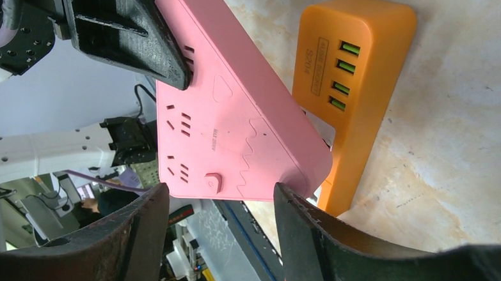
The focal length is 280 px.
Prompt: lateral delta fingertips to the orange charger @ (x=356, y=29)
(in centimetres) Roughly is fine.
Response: 6 cm to the right.

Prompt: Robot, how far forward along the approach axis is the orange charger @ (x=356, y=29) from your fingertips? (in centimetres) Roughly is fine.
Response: ~4 cm.

